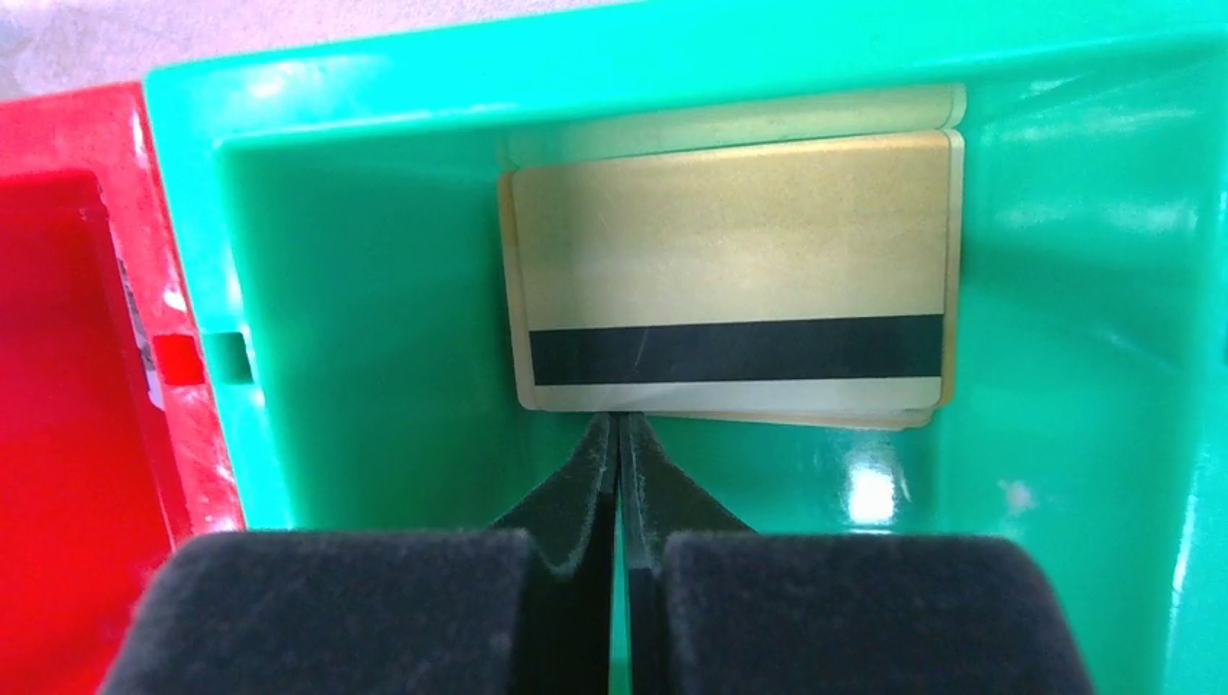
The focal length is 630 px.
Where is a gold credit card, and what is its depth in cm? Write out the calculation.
Pixel: (730, 274)
Opposite edges: (507, 276), (956, 276)
Size in pixels = 956 - 507 = 449 px
Real size ≈ 8.6 cm
Distance from the camera = focal length * real size / size in pixels = 630 * 8.6 / 449 = 12.1 cm
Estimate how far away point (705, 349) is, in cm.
12.6
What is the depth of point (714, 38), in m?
0.063
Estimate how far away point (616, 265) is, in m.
0.127
